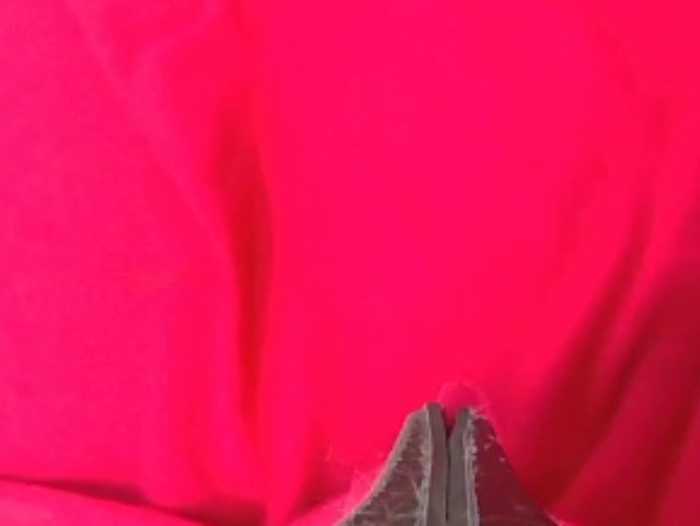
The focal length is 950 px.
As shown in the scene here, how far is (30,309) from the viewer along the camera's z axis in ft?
1.25

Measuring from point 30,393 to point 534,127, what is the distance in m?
0.23

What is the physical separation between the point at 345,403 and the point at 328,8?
0.13 m

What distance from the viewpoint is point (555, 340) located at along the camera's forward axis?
0.905 feet

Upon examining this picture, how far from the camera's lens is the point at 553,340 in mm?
276

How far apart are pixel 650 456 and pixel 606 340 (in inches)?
1.40

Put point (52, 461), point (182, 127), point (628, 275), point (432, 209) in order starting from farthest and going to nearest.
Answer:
point (52, 461), point (182, 127), point (432, 209), point (628, 275)

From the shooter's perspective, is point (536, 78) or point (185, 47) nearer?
point (536, 78)

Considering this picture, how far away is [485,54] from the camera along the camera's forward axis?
11.26 inches

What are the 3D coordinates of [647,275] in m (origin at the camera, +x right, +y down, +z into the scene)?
(0.084, 0.003, 0.260)

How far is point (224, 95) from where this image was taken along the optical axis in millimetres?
322

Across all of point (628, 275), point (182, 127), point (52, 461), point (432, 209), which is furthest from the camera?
point (52, 461)

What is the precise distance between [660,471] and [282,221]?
0.15 meters

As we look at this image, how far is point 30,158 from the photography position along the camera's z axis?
379mm

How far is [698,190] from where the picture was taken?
25.0 centimetres

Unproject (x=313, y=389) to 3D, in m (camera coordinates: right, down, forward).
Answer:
(-0.011, 0.042, 0.318)

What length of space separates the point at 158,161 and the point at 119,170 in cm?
1.8

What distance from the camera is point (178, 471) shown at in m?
0.34

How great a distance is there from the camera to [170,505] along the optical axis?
0.35m

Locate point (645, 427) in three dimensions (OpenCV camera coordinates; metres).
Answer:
(0.085, 0.047, 0.261)

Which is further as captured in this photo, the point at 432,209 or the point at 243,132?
the point at 243,132

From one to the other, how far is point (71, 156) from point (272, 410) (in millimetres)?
126
